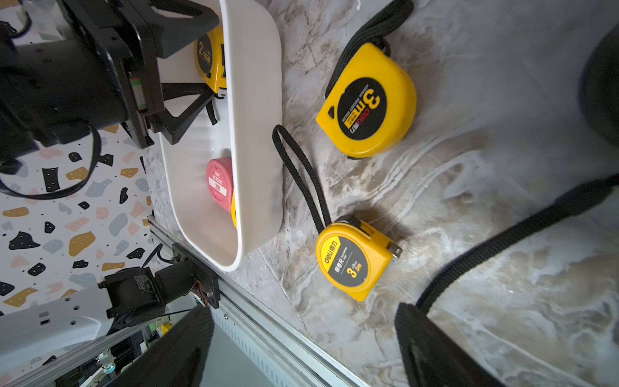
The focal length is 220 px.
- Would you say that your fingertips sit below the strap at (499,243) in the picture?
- yes
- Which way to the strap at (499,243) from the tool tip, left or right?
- right
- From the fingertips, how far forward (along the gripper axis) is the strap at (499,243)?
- approximately 1.4 in
